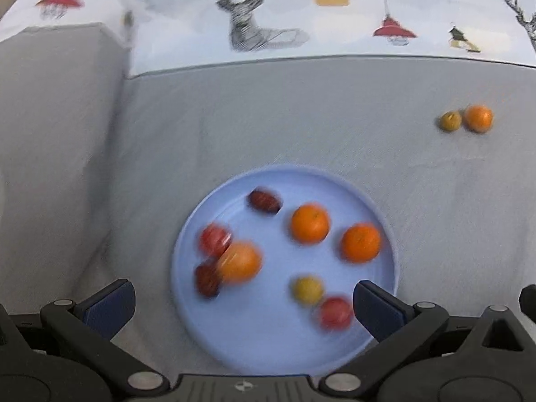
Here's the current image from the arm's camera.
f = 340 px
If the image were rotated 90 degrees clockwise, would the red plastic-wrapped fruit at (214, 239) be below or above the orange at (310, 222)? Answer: Above.
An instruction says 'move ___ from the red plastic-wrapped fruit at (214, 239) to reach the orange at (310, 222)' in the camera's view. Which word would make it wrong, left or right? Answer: Left.
